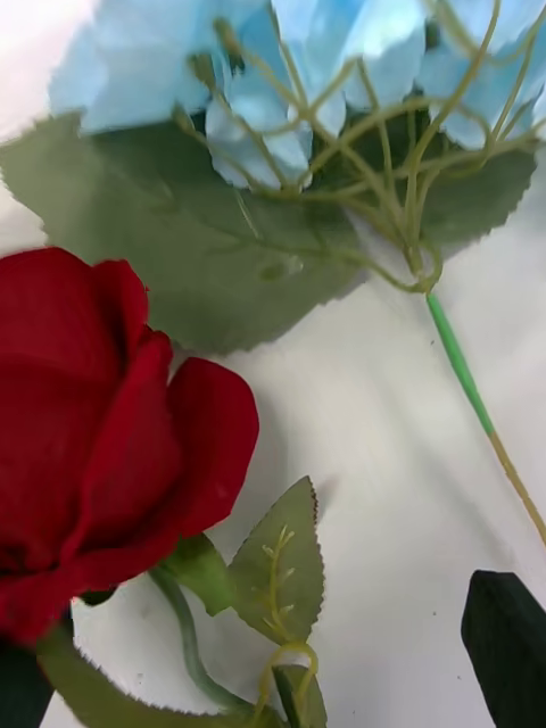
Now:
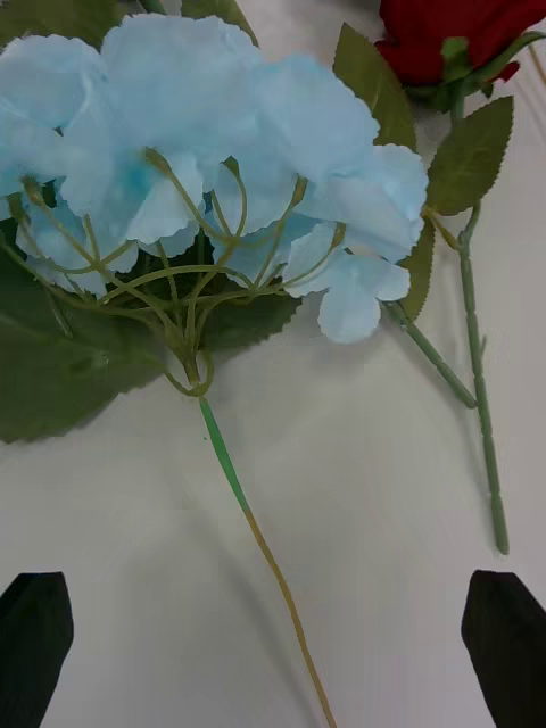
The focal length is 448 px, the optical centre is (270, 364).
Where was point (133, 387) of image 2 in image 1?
[332, 297]
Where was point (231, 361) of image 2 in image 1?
[449, 259]
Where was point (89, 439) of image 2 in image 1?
[290, 356]
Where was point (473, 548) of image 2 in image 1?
out of view
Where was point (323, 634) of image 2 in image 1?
out of view
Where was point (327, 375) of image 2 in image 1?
out of view
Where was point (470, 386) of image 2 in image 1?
out of view
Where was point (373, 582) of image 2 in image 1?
out of view
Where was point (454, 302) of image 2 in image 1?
out of view
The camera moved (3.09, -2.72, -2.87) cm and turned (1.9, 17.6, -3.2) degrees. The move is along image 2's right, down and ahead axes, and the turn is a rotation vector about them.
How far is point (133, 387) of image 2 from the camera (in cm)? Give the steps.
Match in image 1: (332, 297)
Lens distortion: small
Corrected for the turn = (332, 297) rotated by (-1.9, -17.6, 3.2) degrees = (197, 312)
Shift in y = 312 - 387 = -75 px
Pixels from centre = 312 - 364 = -52 px
Depth = (focal length · move down - pixels from centre · move ahead) / shift = (448 · (-2.72) - (-52) · (-2.87)) / (-75) = (-1218.56 - 149.24) / (-75) = -1367.8 / (-75) = 18.2 cm
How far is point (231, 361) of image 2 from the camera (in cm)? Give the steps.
Match in image 1: (449, 259)
Lens distortion: small
Corrected for the turn = (449, 259) rotated by (-1.9, -17.6, 3.2) degrees = (307, 287)
Shift in x = 307 - 231 = 76 px
Pixels from centre = 307 - 270 = 37 px
Depth = (focal length · move right - pixels from centre · move ahead) / shift = (448 · 3.09 - 37 · (-2.87)) / 76 = (1384.32 - (-106.19)) / 76 = 1490.51 / 76 = 19.6 cm
